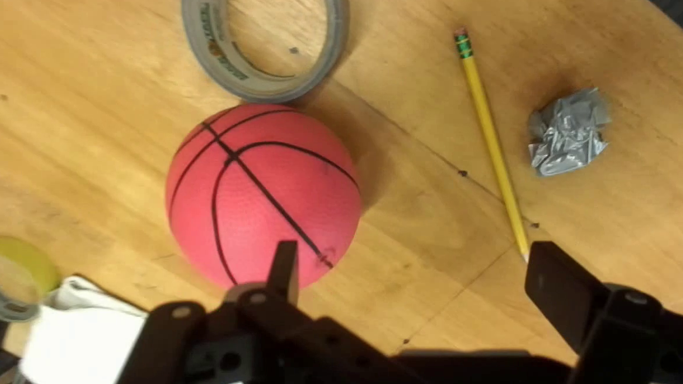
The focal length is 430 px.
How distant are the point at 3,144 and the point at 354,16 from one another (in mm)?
304

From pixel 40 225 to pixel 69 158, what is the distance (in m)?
0.082

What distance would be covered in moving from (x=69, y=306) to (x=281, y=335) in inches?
15.51

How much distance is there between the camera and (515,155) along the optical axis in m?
0.299

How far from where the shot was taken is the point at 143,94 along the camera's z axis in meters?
0.314

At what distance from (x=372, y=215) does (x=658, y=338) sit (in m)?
0.242

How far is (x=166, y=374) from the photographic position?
0.086m

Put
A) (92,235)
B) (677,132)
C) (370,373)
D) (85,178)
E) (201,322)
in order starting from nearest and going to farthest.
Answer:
(370,373) < (201,322) < (677,132) < (85,178) < (92,235)

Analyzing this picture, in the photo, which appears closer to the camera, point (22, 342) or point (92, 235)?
point (92, 235)

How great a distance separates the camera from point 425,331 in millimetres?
376

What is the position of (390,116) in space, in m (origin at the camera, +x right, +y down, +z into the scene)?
(0.034, -0.052, 0.298)

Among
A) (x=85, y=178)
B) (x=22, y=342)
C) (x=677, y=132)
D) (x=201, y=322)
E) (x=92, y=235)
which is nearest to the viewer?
(x=201, y=322)

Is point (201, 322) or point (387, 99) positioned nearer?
point (201, 322)

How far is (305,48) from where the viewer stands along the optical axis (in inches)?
11.24

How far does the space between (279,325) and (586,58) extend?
259 mm

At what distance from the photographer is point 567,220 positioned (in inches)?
12.38

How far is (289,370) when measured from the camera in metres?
0.095

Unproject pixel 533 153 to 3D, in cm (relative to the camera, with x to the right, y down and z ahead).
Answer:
(12.7, -2.5, 28.6)

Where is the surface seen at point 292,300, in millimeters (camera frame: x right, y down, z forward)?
(-15, 34, 133)

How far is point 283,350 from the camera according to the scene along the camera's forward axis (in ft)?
0.311

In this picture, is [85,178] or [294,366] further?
[85,178]

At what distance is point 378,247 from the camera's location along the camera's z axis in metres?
0.345

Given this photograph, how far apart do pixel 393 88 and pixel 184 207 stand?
0.508 ft
